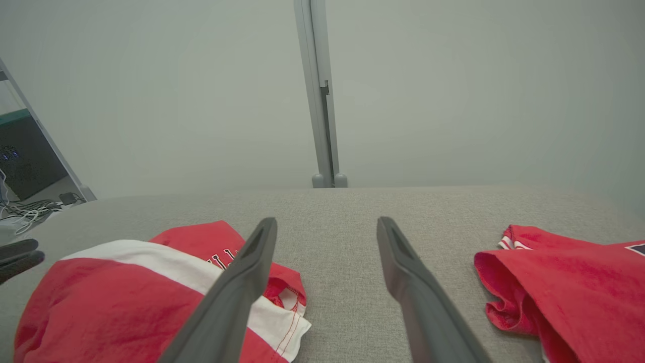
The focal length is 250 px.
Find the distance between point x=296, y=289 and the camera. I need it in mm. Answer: 230
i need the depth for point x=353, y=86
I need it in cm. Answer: 62.9
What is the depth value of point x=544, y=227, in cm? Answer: 29.8
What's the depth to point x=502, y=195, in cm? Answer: 37.5
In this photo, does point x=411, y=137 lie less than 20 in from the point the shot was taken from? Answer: No
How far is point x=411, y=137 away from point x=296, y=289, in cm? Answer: 58.0
